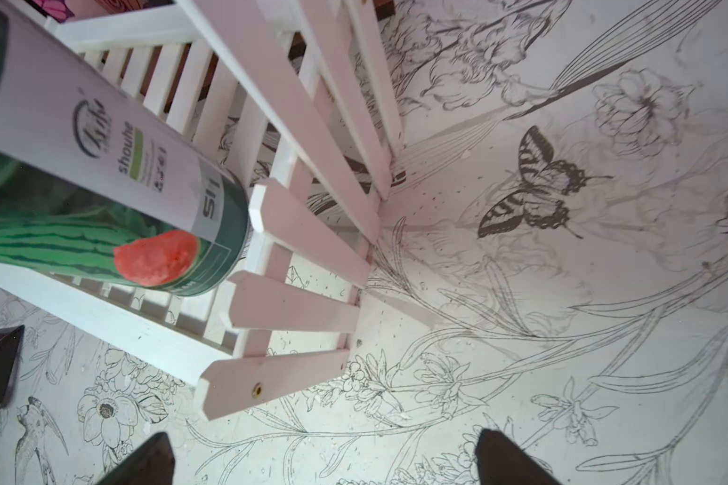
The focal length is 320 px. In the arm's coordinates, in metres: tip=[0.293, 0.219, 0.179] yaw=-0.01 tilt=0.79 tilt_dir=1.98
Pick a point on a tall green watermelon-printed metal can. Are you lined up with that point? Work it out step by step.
Tall green watermelon-printed metal can: pixel (34, 171)
Going straight down, the gripper lands at: (409, 393)
Offset right in the image ≈ -0.064 m
Offset up in the image ≈ 0.069 m
Image right, in the arm's axes = (cos(yaw), sin(yaw)) = (cos(-0.01), sin(-0.01)) = (1.000, -0.010)
Image up, in the arm's axes = (-sin(yaw), cos(yaw)) = (0.010, 1.000)
Move = offset right × image right + offset up × image up = -0.064 × (1.000, -0.010) + 0.069 × (0.010, 1.000) = (-0.063, 0.070) m
Goal = tip + move = (0.293, 0.219) + (-0.063, 0.070) = (0.230, 0.289) m
Length of the move = √((-0.063)² + 0.070²) = 0.094 m
Lined up (within 0.02 m)? 0.094 ≥ 0.02, so no
